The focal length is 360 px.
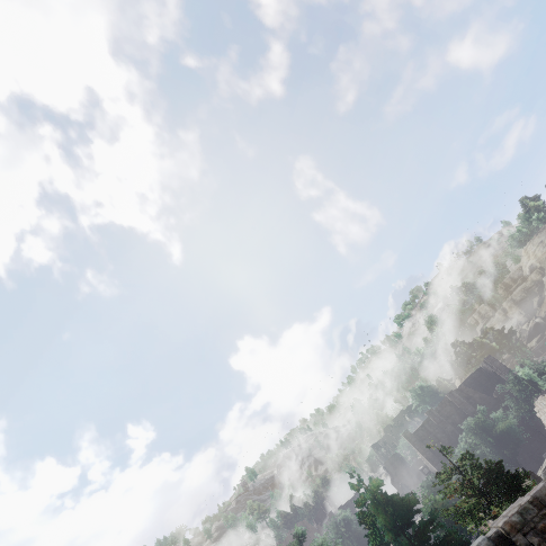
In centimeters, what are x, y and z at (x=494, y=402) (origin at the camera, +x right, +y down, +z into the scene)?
(3313, 1989, 5359)

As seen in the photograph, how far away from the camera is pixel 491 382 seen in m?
63.2

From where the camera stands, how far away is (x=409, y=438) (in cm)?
5383

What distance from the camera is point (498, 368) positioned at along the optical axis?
59601mm

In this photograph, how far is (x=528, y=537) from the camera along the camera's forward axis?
9050 millimetres

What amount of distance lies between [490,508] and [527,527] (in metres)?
7.02

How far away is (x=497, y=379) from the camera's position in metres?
62.9

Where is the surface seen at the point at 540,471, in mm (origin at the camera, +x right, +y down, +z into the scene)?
(23227, 17482, 30687)

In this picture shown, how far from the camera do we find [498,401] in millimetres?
53563

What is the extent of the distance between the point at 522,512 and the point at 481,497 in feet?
25.0

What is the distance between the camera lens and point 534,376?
44.7 m

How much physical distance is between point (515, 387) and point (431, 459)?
1568 cm

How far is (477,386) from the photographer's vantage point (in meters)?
63.5

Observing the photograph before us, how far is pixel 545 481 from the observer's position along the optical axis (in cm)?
1008

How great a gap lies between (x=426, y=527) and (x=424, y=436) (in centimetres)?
3573

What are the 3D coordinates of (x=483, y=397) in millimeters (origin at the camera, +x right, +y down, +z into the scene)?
(31841, 19458, 54277)
